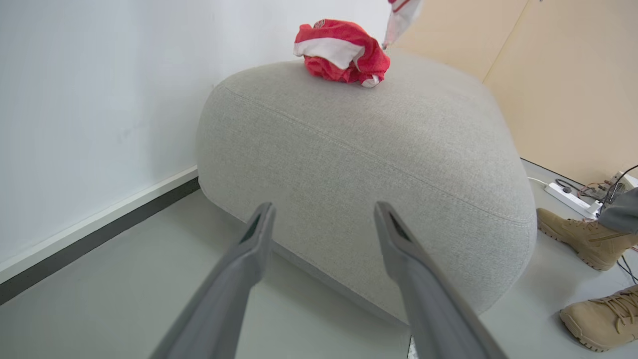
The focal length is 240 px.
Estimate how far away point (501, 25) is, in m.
1.17
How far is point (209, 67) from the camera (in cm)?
50.5
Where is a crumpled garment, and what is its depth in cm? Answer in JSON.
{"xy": [344, 49], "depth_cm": 35.1}
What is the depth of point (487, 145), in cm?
36.5
